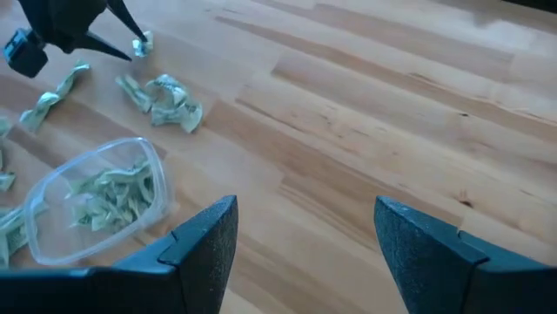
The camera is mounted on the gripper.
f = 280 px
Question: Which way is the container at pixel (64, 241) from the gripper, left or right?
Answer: left

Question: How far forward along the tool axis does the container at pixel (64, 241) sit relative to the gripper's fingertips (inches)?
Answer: 6.7 in

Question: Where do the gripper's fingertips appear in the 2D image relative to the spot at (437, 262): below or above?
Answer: above

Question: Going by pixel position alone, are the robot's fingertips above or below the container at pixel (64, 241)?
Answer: above

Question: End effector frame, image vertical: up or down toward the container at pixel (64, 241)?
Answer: down

